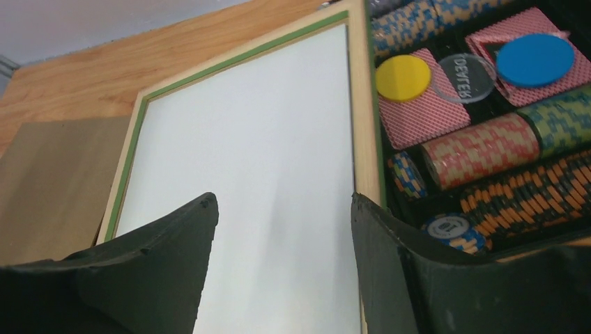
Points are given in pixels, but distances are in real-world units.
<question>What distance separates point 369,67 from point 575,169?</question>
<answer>154 mm</answer>
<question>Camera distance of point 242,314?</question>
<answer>232 mm</answer>
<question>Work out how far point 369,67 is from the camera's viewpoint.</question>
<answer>244 mm</answer>
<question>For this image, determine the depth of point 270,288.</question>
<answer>227 mm</answer>
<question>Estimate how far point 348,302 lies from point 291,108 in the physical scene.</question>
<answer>171 mm</answer>
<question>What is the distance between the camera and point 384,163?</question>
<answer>233 mm</answer>
